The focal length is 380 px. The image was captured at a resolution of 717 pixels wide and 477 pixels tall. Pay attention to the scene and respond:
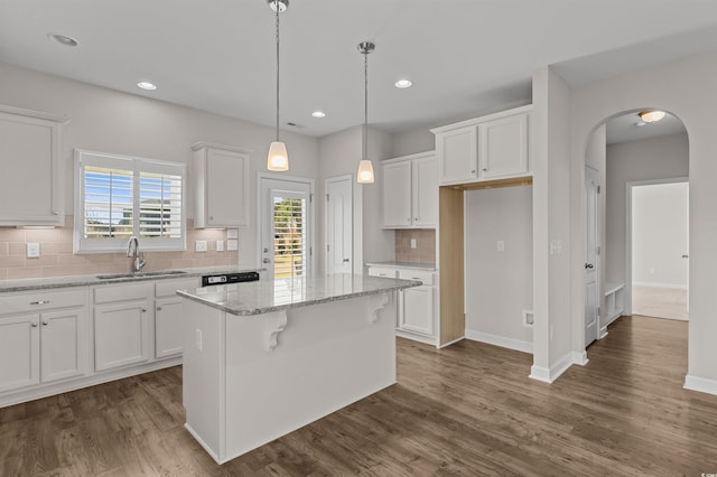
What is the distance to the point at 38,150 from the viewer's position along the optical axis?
10.7 ft

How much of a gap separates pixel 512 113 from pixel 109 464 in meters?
4.25

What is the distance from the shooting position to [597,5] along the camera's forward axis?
8.43 ft

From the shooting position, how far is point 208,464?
2270 mm

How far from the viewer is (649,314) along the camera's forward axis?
6.21 m

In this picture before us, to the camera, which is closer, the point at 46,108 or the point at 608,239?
the point at 46,108

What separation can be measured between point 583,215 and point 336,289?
113 inches

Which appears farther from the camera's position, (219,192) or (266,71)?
(219,192)

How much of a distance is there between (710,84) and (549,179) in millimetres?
1458

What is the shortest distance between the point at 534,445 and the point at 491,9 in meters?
2.91

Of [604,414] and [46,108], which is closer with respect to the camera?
[604,414]

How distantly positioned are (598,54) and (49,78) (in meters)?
4.98

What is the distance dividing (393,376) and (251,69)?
3.12m

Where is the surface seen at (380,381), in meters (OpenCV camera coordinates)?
(0.19, 1.25, 3.33)

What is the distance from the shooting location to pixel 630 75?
3615 mm

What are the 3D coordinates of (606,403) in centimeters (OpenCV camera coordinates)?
(198, 132, 303)

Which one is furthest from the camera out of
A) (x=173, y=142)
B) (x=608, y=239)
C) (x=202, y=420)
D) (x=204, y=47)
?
(x=608, y=239)

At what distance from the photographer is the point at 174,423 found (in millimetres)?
2746

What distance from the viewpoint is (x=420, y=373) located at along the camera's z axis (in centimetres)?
374

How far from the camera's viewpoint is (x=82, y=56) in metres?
3.23

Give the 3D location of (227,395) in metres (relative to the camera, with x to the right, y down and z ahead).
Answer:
(-0.79, 0.95, 2.30)

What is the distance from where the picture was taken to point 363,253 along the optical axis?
17.2 ft

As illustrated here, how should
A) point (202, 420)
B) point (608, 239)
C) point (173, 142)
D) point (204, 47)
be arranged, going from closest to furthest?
point (202, 420), point (204, 47), point (173, 142), point (608, 239)
